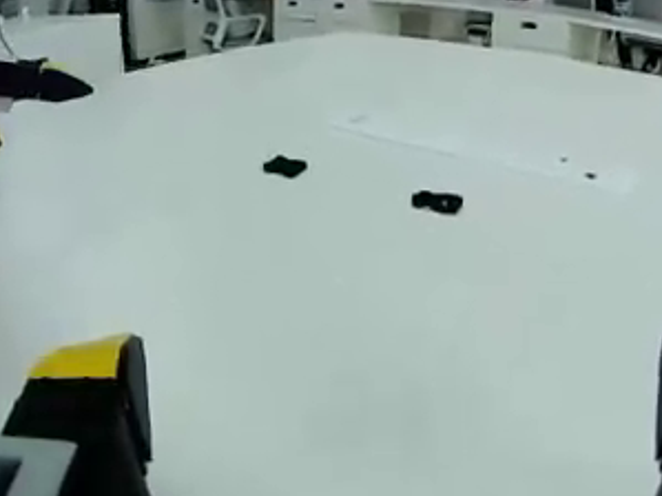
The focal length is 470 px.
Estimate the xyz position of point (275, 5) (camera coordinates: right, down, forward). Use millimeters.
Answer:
(-412, -1584, 2788)

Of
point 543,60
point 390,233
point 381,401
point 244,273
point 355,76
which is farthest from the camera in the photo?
point 543,60

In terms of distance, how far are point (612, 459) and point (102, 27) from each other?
2269 millimetres

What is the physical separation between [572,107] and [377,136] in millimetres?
260

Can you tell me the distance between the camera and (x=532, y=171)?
331mm

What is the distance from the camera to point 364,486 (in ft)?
0.46

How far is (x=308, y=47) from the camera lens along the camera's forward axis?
0.82 m

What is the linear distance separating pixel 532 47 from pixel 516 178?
2049mm

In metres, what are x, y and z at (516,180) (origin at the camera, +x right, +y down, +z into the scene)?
(0.135, -0.047, 0.318)

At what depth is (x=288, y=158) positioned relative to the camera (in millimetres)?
369

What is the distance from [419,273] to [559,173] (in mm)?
172

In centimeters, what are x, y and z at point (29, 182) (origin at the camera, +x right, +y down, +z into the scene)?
(-26.1, -3.9, 33.8)

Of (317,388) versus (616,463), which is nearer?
(616,463)

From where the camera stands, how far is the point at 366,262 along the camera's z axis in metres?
0.25

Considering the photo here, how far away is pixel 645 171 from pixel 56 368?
0.40 m

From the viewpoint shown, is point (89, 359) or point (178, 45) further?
point (178, 45)

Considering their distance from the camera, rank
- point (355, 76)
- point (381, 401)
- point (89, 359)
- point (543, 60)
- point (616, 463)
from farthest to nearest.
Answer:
point (543, 60) > point (355, 76) > point (381, 401) > point (616, 463) > point (89, 359)

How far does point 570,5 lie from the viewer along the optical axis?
329.8 centimetres

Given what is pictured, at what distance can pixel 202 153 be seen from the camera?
382 millimetres

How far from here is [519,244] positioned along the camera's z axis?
250 millimetres

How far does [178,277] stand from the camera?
9.38 inches

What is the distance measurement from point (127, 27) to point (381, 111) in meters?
4.65

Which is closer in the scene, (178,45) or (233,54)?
(233,54)
